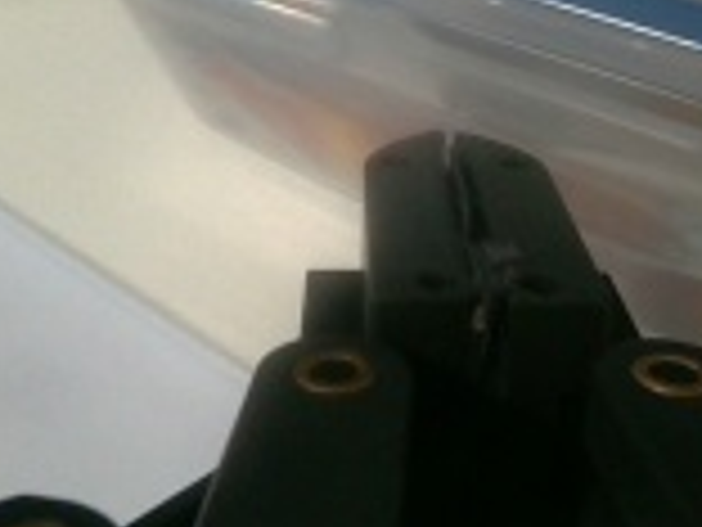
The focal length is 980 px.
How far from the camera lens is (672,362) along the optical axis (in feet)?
0.26

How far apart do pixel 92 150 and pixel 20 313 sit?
34 millimetres

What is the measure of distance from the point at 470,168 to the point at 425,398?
0.088 feet

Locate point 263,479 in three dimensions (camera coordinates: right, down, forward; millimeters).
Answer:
(-6, 14, 65)

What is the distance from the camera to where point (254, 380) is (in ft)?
0.25

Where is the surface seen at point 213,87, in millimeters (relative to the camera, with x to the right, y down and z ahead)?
(-23, -30, 166)

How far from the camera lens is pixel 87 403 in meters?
0.17

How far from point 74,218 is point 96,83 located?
0.03 metres

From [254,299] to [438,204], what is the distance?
69 millimetres

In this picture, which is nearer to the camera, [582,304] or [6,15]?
[582,304]

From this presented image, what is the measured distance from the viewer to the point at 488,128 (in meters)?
0.11

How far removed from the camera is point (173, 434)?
0.17 m

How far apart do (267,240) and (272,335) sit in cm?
1.8

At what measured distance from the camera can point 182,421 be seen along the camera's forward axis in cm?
16.6

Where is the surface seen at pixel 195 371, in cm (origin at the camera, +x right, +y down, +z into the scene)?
(-2.7, 1.8, 17.1)

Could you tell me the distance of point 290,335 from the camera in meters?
0.15

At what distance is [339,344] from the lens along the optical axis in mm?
79

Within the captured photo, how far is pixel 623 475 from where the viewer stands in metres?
0.07

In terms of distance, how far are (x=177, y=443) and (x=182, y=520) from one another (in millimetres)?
94
